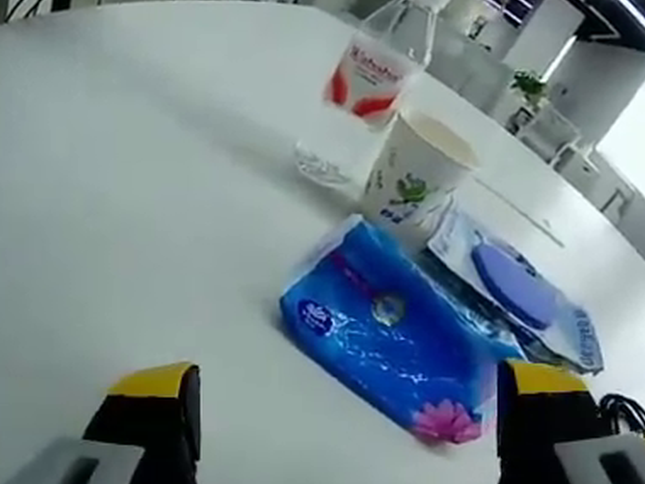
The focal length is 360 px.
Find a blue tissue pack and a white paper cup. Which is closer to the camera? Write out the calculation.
Blue tissue pack: at (362, 311), depth ≈ 18.6 cm
White paper cup: at (426, 162), depth ≈ 22.9 cm
Depths: 18.6 < 22.9
Closer to the camera: blue tissue pack
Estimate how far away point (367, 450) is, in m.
0.138
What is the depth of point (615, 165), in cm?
315.0
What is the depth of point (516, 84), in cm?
330.8
